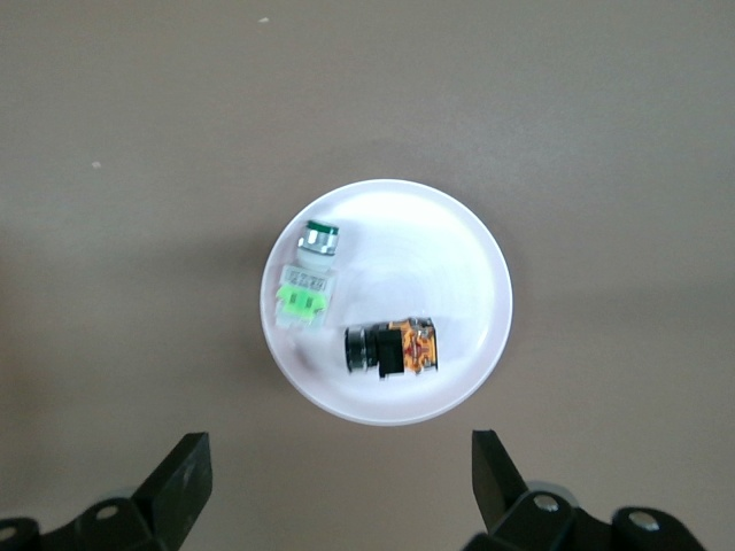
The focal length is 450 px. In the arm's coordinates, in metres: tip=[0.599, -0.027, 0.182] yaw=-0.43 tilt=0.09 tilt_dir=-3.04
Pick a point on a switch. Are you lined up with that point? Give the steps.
Switch: at (393, 349)
Going straight down, the gripper lands at: (371, 315)
Gap right in the picture ≈ 0.017 m
Gap up in the picture ≈ -0.018 m
Picture right, in the arm's axes = (cos(yaw), sin(yaw)) = (cos(-0.43), sin(-0.43)) = (0.909, -0.417)
Picture up, in the arm's axes = (-sin(yaw), cos(yaw)) = (0.417, 0.909)
Move = gap right * picture right + gap up * picture up = 0.017 * (0.909, -0.417) + (-0.018) * (0.417, 0.909) = (0.008, -0.023) m
Target = tip + move = (0.599, -0.027) + (0.008, -0.023) = (0.607, -0.050) m
Distance to move = sqrt(0.008^2 + (-0.023)^2) = 0.024 m
Lined up (within 0.02 m)? 0.024 >= 0.02, so no
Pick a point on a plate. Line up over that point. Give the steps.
Plate: at (459, 253)
Going straight down, the gripper lands at: (371, 315)
Gap right in the picture ≈ 0.067 m
Gap up in the picture ≈ 0.048 m
Picture right, in the arm's axes = (cos(yaw), sin(yaw)) = (cos(-0.43), sin(-0.43)) = (0.909, -0.417)
Picture up, in the arm's axes = (-sin(yaw), cos(yaw)) = (0.417, 0.909)
Move = gap right * picture right + gap up * picture up = 0.067 * (0.909, -0.417) + 0.048 * (0.417, 0.909) = (0.081, 0.016) m
Target = tip + move = (0.599, -0.027) + (0.081, 0.016) = (0.680, -0.011) m
Distance to move = sqrt(0.081^2 + 0.016^2) = 0.083 m
Lined up already (within 0.02 m)? 0.083 >= 0.02, so no
